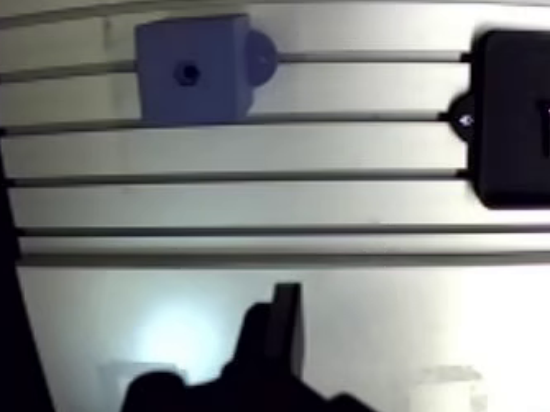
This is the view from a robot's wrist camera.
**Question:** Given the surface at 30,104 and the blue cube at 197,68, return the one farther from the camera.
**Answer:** Looks like the surface at 30,104.

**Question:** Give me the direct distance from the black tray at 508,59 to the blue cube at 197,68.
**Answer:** It comes to 0.245 m.

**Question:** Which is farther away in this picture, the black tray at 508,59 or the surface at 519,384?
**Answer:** The surface at 519,384 is the more distant one.

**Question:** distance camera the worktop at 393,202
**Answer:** 0.533 m or so.

